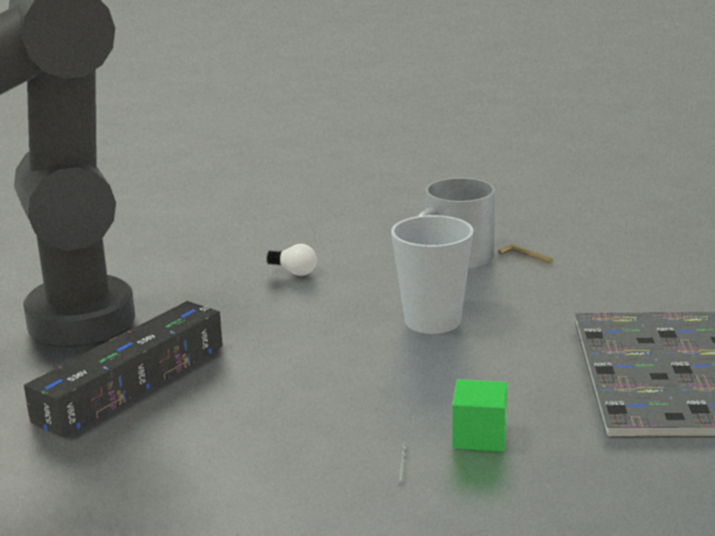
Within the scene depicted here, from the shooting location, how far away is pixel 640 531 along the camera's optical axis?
0.908m

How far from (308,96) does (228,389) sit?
97.6cm

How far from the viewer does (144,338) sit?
1.138 m

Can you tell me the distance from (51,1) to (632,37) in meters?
1.489

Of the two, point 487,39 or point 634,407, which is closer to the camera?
point 634,407

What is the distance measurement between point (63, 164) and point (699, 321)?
2.095ft

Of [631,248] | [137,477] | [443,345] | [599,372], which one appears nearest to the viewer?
[137,477]

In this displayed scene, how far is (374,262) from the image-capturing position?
1.383 meters

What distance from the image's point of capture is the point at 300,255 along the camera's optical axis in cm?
133.4

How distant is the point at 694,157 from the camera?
5.505 ft

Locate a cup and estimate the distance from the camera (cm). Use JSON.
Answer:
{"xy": [432, 270], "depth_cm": 117.7}

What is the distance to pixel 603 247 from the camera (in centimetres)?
140.2

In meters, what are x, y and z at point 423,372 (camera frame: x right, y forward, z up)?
(0.062, 1.143, -0.098)

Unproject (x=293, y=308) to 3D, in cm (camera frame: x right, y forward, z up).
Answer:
(-6.7, 127.8, -4.3)

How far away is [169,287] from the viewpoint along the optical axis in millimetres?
1337

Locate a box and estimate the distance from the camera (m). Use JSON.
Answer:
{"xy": [121, 368], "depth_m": 1.094}

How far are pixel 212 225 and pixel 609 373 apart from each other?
1.930 ft

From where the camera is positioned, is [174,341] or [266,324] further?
[266,324]

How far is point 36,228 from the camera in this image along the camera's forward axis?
3.790ft
